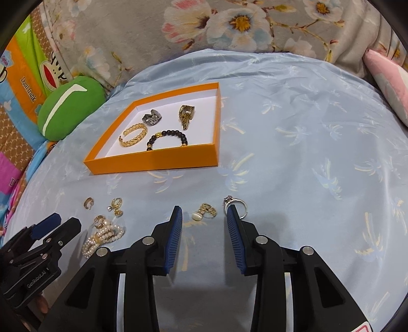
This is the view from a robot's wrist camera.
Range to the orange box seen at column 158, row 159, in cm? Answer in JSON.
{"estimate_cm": 17.4}
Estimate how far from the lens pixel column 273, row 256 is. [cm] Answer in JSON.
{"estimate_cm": 6.2}
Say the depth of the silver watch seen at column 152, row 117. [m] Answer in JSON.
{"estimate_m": 0.269}
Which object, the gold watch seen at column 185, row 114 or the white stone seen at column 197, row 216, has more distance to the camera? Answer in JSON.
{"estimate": "gold watch"}
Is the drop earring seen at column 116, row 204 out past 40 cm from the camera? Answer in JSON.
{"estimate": false}
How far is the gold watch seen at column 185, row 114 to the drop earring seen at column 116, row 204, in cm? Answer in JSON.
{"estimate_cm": 17.6}
